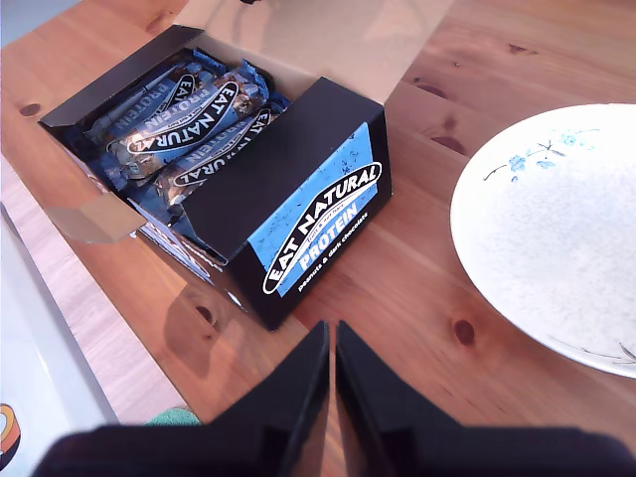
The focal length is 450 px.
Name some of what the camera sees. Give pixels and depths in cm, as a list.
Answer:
- box (299, 199): 25.8 cm
- bowl (556, 229): 29.8 cm

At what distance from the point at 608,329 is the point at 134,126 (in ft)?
1.111

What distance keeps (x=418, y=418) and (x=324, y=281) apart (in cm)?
24.2

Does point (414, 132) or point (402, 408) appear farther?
point (414, 132)

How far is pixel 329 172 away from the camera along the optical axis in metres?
0.269

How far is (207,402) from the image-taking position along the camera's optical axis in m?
0.287

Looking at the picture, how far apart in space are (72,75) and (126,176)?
1.156 feet

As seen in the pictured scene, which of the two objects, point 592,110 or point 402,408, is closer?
point 402,408

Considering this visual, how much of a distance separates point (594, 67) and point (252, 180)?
320 millimetres

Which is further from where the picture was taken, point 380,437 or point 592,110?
point 592,110

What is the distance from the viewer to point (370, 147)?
0.954 ft

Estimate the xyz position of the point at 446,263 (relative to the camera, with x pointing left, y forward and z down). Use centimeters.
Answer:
(-8.4, 30.9, 1.6)

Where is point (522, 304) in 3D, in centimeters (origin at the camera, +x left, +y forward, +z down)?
(-11.9, 27.2, 3.8)

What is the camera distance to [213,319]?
12.65 inches

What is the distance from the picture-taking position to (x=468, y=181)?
0.988 ft

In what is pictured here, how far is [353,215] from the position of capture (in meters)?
0.313

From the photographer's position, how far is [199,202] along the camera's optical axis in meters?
0.258

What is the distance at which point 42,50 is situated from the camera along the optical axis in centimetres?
63.5
